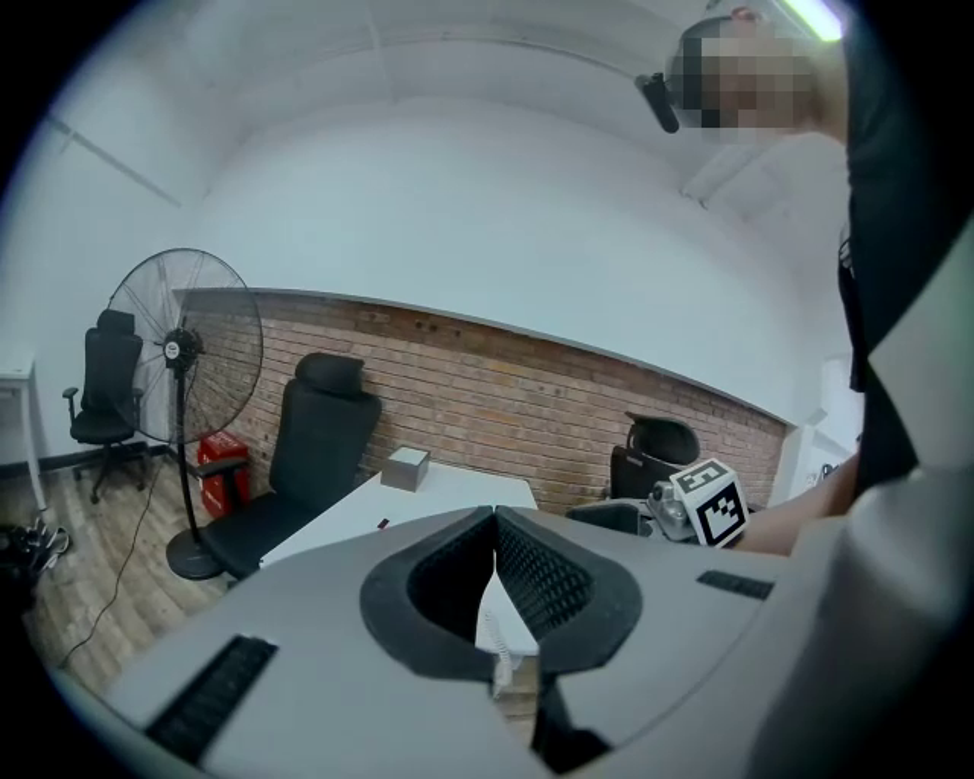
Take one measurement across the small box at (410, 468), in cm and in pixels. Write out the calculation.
Real size ≈ 13.3 cm
Edge pixels: (386, 464), (425, 472)
Size in pixels = √((425 − 386)² + (472 − 464)²) = 40 px
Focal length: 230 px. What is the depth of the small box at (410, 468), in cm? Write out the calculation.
Distance from the camera = focal length × real size ÷ size in pixels = 230 × 13.3 ÷ 40 = 76.5 cm
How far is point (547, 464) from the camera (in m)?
1.09
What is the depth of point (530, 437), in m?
1.09
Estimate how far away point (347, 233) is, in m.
0.91
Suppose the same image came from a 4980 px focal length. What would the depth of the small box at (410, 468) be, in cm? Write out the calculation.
Distance from the camera = focal length × real size ÷ size in pixels = 4980 × 13.3 ÷ 40 = 1655.8 cm
